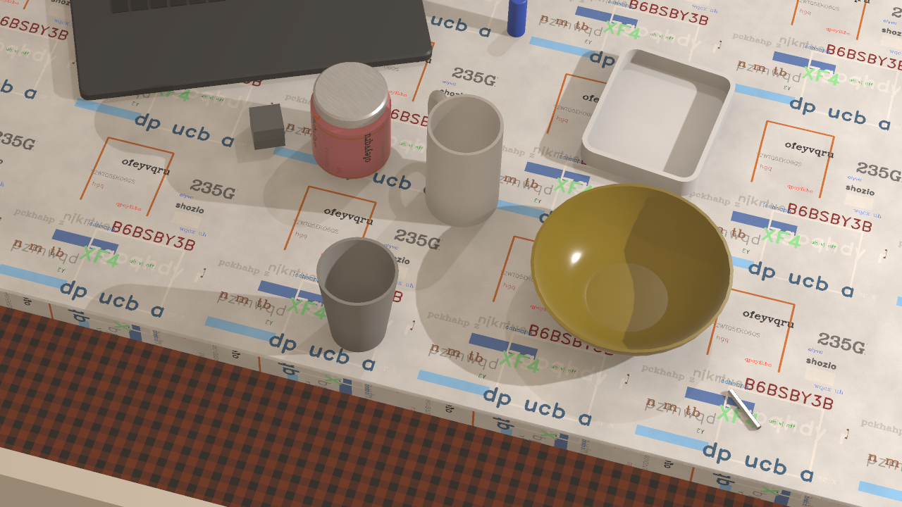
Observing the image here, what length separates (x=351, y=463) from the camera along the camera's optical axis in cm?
283.3

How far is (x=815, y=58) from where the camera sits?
7.656 ft

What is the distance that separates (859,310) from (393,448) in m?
0.827

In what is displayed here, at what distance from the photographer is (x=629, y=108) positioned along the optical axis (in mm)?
2290

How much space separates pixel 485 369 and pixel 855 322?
0.342 m

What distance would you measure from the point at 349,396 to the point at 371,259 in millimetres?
802

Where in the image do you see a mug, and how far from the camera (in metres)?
(455, 172), 2.141 metres

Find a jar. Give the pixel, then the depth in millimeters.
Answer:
(351, 120), 2161 millimeters

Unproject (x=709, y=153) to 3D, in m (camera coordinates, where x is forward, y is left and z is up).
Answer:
(2.248, -0.244, 0.095)

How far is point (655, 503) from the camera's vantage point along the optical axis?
2.814 m

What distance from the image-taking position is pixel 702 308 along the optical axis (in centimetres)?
214.2

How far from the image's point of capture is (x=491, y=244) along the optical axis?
2201 mm

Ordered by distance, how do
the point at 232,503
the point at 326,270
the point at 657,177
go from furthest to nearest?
the point at 232,503 > the point at 657,177 > the point at 326,270

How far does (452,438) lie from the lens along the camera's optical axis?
285.6 centimetres

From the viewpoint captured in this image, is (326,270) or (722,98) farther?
(722,98)

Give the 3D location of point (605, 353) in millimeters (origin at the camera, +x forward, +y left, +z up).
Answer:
(2138, -139, -90)

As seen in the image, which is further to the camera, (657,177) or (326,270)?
(657,177)

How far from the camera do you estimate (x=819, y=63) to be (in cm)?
233.1

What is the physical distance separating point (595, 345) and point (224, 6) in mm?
540
